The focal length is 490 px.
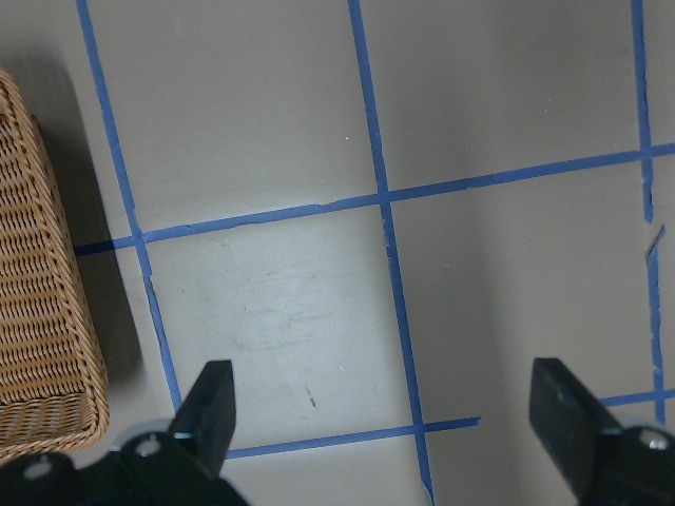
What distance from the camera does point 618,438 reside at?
104 millimetres

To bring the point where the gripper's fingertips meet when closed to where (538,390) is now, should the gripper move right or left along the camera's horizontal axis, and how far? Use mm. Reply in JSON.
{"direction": "right", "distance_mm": 43}

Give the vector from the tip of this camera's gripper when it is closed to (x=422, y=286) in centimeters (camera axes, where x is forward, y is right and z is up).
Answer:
(31.0, 6.1, 0.5)

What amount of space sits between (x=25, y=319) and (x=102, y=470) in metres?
0.44

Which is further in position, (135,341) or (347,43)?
(135,341)

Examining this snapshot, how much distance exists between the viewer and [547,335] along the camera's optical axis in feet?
1.55

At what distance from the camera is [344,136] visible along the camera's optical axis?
0.45 metres

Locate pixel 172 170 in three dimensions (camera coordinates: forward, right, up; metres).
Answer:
(0.456, -0.161, 0.075)

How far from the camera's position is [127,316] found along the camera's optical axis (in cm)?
48.3

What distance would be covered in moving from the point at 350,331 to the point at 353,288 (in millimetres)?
43

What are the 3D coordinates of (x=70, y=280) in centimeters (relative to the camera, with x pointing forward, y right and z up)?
(41.4, -23.2, -2.5)

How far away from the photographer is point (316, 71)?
43.6cm

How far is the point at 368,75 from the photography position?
436mm

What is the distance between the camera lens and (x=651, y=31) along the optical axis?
0.42 metres

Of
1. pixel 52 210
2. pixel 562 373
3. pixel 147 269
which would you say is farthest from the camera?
pixel 147 269

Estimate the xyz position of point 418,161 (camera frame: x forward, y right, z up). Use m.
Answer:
(0.448, 0.065, 0.081)

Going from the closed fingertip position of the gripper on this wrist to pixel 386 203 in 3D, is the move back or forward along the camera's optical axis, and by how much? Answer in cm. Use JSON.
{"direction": "forward", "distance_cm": 29.7}

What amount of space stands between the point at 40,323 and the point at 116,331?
0.07 meters

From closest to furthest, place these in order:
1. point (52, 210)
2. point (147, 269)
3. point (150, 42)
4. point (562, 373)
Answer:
point (562, 373), point (52, 210), point (150, 42), point (147, 269)

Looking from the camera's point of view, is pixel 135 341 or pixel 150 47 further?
pixel 135 341

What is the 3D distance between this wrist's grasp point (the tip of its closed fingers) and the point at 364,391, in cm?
34.6

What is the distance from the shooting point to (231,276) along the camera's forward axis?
47.3cm

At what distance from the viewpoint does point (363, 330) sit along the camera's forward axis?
0.48 metres

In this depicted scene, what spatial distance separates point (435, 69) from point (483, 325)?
241 mm

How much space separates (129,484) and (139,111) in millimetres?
423

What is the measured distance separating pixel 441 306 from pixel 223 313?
21.1 cm
